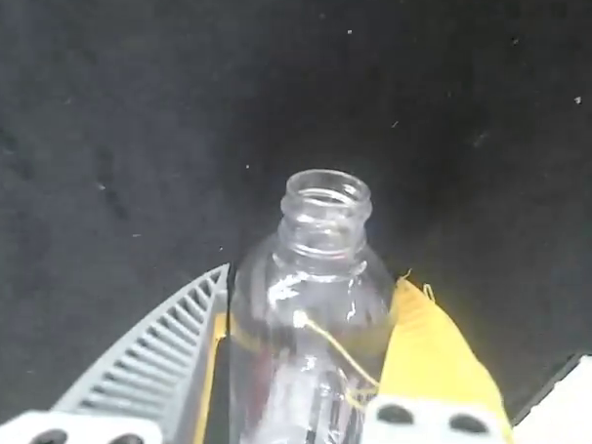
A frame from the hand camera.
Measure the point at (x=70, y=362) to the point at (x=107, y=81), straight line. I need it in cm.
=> 10.9 cm
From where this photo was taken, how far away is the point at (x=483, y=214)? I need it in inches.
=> 5.9 in
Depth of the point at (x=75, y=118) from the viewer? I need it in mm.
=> 129 mm
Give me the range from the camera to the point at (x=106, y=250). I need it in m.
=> 0.149 m
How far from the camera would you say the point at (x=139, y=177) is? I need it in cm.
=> 13.8 cm
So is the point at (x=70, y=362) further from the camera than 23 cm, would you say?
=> no
